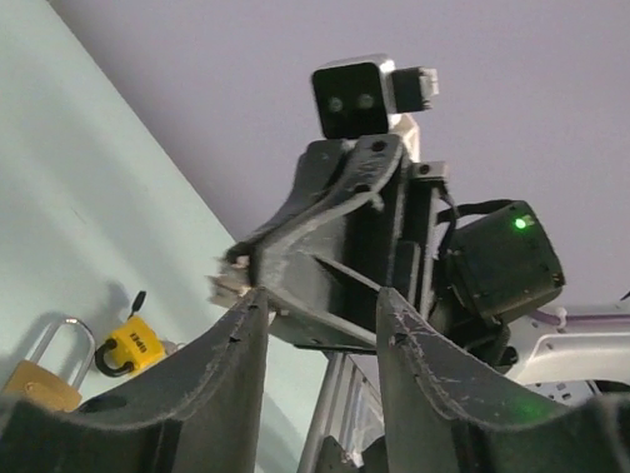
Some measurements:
**What's the distance from the claw tips to the brass padlock at (40, 371)? Report lengths in centimeters. Tell me briefly.**
I estimate 35.6 cm.

**Advance the TCP 8 cm along its approach direction: would it remain short of the yellow padlock at (129, 344)?**
yes

**In order to align with the yellow padlock at (129, 344), should the arm translate left or right? Tell me briefly.**
For the yellow padlock at (129, 344), it's left.

